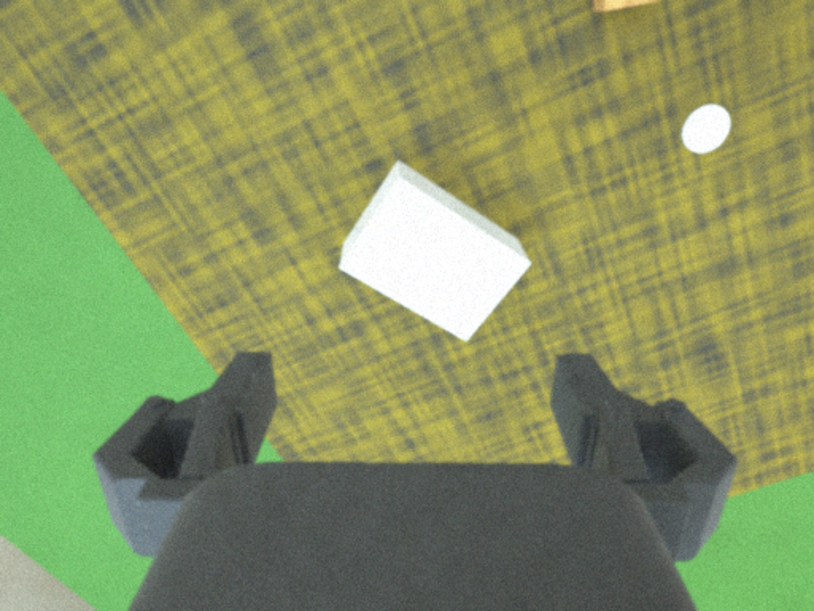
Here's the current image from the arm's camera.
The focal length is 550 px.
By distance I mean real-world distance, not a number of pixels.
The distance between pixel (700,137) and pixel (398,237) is 0.149 meters.
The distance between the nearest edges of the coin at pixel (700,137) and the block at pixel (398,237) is 0.088 meters.
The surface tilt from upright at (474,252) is 90 degrees.
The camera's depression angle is 62 degrees.
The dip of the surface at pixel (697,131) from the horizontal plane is 0 degrees.
